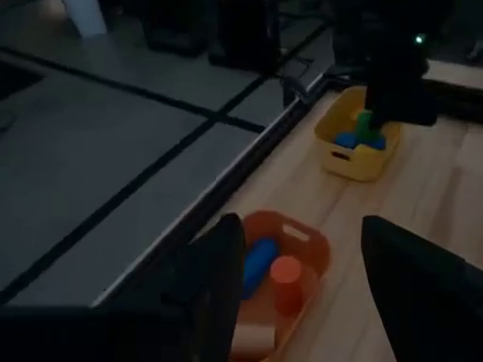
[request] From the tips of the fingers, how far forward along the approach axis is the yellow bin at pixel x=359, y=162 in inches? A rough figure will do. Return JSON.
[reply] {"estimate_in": 14}
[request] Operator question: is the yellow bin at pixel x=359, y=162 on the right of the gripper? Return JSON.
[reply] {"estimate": true}
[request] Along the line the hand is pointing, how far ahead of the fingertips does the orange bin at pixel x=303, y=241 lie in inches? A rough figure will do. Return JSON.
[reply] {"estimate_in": 10}
